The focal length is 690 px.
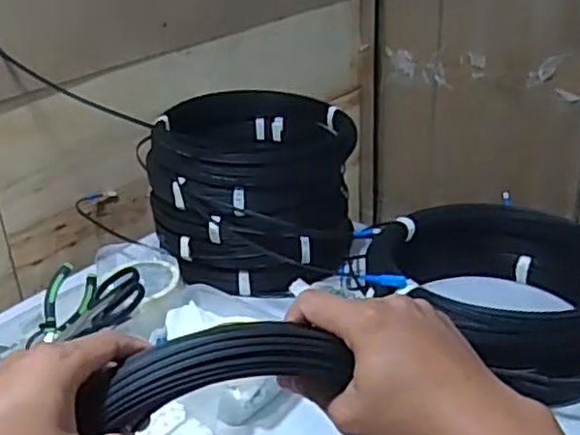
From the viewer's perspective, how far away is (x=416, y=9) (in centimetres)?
152.3

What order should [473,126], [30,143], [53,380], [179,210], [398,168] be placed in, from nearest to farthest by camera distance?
[53,380]
[179,210]
[30,143]
[473,126]
[398,168]

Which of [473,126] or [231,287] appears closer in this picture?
[231,287]

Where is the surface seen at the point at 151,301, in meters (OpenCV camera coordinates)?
(-0.165, 0.100, 0.809)

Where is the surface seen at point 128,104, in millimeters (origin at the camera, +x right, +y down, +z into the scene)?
(-265, -184, 1119)

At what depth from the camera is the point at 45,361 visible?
1.118 feet

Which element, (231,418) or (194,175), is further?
(194,175)

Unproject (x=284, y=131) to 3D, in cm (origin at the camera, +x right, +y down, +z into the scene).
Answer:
(-1.1, -13.4, 108.6)

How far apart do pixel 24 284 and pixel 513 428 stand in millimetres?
903

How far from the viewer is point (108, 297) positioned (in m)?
0.762

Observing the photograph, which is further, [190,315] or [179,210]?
[179,210]

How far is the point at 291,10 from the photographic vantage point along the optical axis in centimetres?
139.9

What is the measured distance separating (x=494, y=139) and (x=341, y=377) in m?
1.215

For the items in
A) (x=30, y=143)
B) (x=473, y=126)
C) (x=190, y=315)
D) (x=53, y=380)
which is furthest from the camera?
(x=473, y=126)

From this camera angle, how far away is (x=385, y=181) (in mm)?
1755

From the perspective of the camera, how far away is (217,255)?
34.85 inches

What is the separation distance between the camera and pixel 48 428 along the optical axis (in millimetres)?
323

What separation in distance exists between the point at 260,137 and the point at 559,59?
2.123 feet

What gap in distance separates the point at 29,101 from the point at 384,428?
0.828m

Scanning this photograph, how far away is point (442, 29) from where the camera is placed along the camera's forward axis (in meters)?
1.505

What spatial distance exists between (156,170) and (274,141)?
0.739 ft

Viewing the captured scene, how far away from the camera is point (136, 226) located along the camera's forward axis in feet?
4.021

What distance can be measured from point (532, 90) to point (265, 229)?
812 millimetres
